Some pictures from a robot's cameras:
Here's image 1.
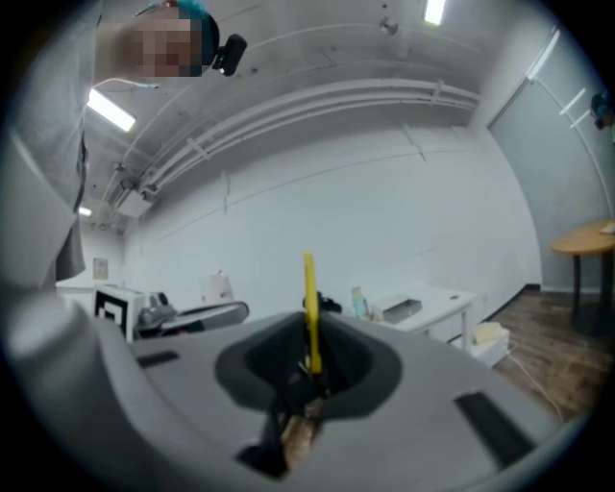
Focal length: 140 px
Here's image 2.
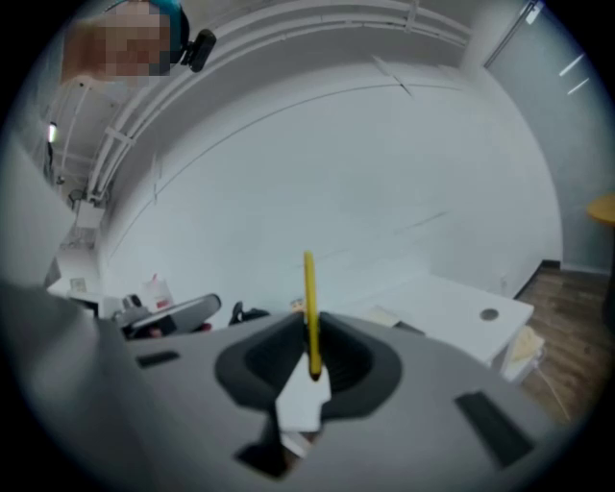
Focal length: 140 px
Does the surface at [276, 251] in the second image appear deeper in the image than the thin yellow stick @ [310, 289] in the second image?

yes

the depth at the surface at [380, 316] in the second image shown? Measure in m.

0.45

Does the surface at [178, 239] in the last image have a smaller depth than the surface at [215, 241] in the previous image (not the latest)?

yes

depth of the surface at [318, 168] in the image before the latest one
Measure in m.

1.48

